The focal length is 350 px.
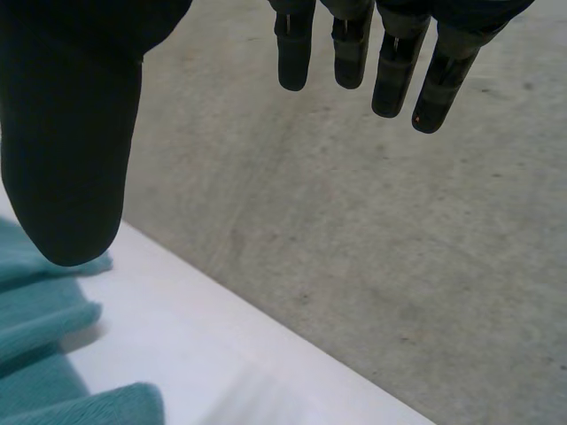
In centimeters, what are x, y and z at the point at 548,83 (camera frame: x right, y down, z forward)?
(43.9, -20.6, 56.5)

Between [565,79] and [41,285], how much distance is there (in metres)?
0.881

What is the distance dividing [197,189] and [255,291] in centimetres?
25.7

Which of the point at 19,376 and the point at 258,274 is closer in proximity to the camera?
the point at 19,376

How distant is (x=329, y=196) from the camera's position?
2.240ft

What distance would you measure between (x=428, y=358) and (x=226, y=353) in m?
0.373

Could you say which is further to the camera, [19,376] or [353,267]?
[353,267]

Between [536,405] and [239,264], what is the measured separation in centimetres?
59.1

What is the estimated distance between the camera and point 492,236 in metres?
0.602

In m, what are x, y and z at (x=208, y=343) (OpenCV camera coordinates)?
(-0.117, 0.220, 0.570)

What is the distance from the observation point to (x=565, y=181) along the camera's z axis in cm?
56.6

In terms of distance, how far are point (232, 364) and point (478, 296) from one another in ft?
1.449

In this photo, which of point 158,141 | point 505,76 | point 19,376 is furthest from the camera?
point 158,141

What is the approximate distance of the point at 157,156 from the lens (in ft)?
2.609

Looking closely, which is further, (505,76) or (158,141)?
(158,141)

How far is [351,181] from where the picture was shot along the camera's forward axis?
66.9cm

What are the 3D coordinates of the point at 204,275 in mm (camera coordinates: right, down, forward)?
(-166, 145, 762)

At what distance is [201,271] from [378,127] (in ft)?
1.567

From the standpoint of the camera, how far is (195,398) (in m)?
0.464

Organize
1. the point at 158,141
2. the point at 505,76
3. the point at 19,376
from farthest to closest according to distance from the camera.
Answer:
the point at 158,141
the point at 505,76
the point at 19,376

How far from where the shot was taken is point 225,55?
733 mm

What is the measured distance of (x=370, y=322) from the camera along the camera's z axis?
26.44 inches

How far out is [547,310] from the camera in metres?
0.584
